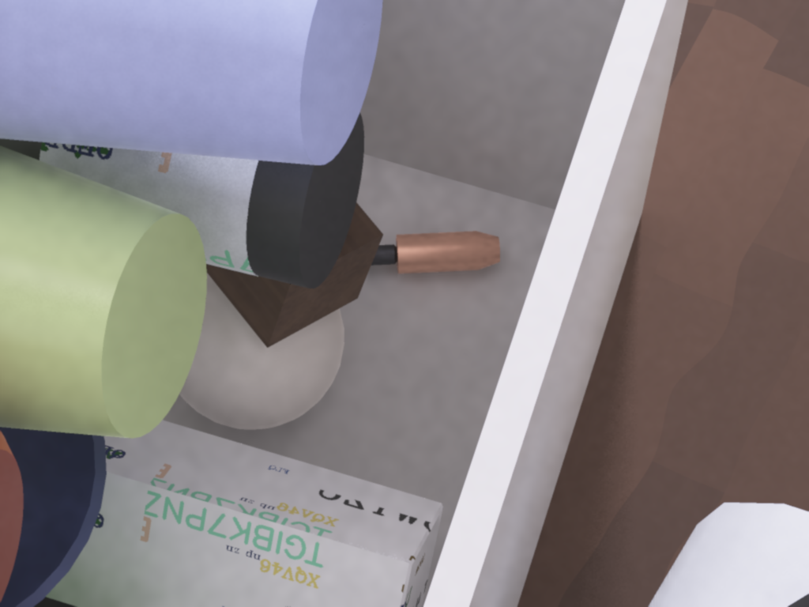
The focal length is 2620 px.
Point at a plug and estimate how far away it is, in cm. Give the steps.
Location: (440, 252)
Endpoints: (434, 232), (436, 271)
Apparent size = sqrt((436 - 434)**2 + (271 - 232)**2) = 39 px
Actual size ~ 1.2 cm
Distance = focal length * actual size / apparent size = 2620 * 1.2 / 39 = 80.6 cm
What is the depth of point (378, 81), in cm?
80.7
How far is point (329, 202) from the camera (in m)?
0.706
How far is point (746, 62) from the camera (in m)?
0.873
